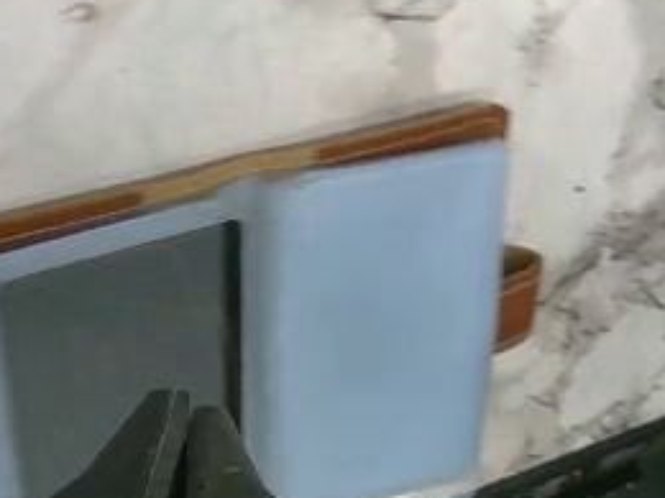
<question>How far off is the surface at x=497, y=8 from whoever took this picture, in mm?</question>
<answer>The camera is 247 millimetres from the surface at x=497, y=8.</answer>
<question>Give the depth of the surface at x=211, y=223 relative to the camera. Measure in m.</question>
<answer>That's 0.203 metres.</answer>
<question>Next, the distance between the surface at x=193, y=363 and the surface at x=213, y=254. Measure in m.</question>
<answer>That's roughly 0.025 metres.</answer>
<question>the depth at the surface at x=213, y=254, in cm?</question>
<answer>About 20.5 centimetres from the camera.</answer>
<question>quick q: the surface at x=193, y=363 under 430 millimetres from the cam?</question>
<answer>Yes</answer>
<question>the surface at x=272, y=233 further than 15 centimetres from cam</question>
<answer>Yes</answer>
